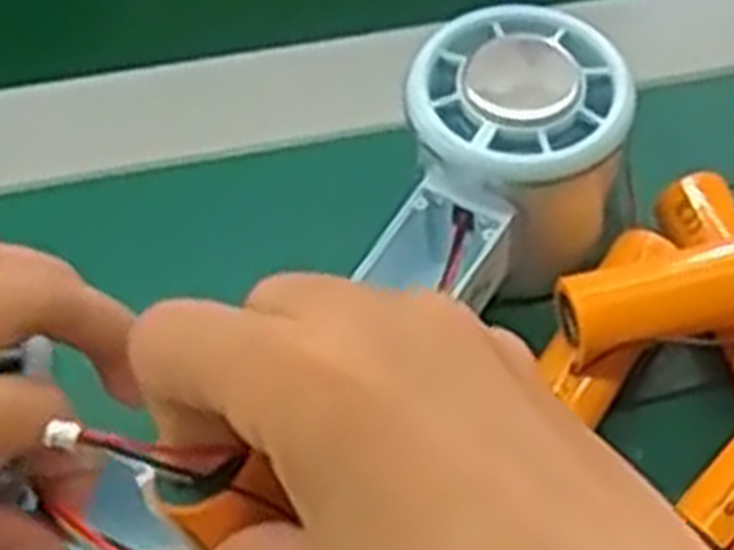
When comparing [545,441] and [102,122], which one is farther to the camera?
[102,122]

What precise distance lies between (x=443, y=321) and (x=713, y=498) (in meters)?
0.138

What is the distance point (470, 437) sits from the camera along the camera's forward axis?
0.213 m

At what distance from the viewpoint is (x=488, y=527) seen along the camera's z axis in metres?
0.209

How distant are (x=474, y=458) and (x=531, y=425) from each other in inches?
0.45

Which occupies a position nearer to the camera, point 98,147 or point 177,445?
point 177,445

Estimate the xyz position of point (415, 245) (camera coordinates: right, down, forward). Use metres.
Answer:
(0.013, -0.008, 0.370)

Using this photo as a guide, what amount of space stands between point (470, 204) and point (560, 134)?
0.094 feet

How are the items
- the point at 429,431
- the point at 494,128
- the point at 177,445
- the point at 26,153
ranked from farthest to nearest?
the point at 26,153, the point at 494,128, the point at 177,445, the point at 429,431

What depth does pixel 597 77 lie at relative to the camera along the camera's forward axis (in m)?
0.364

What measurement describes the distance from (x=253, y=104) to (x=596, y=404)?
0.161 meters

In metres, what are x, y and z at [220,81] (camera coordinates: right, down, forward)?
(-0.045, -0.060, 0.454)

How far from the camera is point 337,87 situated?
0.458 metres

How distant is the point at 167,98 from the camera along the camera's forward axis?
45.2 cm

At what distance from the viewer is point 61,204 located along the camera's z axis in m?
0.432

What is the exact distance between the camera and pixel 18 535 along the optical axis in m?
0.304

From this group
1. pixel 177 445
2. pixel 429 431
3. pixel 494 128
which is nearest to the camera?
pixel 429 431

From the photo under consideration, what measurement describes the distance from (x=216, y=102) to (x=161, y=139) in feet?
0.068

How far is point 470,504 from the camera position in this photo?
209 mm

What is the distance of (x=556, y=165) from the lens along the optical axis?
1.155 ft

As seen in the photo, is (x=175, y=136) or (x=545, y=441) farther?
(x=175, y=136)

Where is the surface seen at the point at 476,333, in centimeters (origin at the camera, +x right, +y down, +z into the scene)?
(1.7, 0.9, 22.6)

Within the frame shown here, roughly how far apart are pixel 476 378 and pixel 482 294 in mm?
151
